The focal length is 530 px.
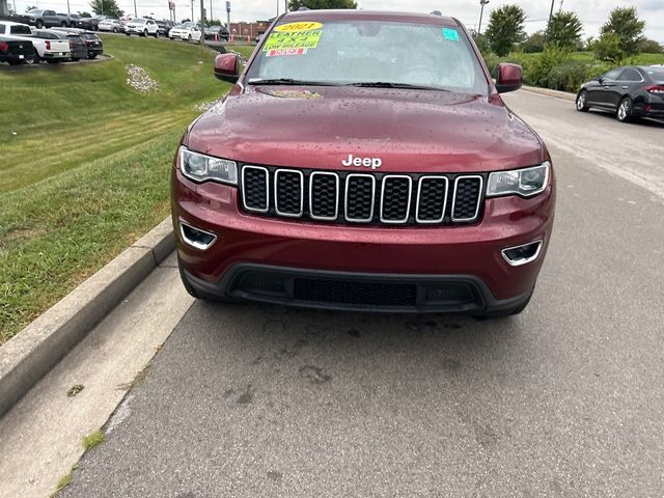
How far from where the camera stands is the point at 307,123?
2627mm

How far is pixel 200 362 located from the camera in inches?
110

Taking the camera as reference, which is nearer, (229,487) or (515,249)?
(229,487)

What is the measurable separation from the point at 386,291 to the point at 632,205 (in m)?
4.73

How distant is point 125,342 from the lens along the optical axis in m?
2.97

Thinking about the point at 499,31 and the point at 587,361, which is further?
the point at 499,31

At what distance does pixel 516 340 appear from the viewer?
3.11m

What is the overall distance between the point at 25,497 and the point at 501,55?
57.8 metres

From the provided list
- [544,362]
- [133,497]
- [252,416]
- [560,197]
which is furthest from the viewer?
[560,197]

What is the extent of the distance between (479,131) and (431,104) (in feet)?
1.53

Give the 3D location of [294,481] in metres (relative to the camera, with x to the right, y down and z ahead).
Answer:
(-0.15, 0.90, 2.07)

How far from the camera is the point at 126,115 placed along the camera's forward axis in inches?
809

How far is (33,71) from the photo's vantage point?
21.8 metres

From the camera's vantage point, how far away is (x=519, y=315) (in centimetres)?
339

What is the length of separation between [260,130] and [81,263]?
5.73 feet

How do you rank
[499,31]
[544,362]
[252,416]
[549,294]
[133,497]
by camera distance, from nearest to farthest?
[133,497] < [252,416] < [544,362] < [549,294] < [499,31]

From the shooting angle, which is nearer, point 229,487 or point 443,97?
point 229,487

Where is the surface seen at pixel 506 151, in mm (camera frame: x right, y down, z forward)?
(830, -461, 2537)

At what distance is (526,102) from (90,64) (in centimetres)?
2034

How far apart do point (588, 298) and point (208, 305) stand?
102 inches

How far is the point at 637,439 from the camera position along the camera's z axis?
2340 mm

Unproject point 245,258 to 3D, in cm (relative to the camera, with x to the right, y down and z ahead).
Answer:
(-41, 5, 251)

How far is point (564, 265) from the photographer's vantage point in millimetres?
4262
